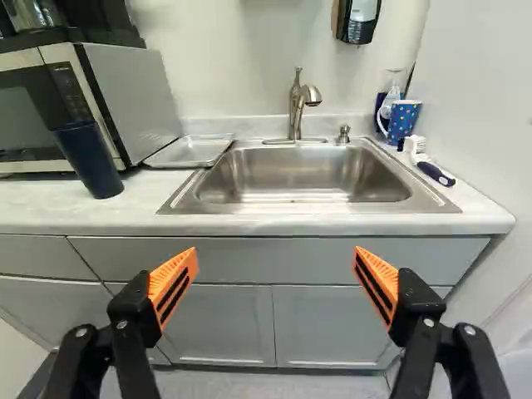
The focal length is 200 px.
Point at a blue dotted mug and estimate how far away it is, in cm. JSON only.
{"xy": [405, 110], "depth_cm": 64.5}
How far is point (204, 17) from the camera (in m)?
0.677
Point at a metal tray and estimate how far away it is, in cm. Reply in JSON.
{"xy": [191, 151], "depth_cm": 74.4}
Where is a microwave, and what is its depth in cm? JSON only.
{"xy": [58, 85], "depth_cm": 42.9}
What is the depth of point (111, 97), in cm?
48.5
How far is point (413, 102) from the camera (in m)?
0.648
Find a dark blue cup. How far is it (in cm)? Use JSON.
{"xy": [80, 141], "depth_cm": 40.0}
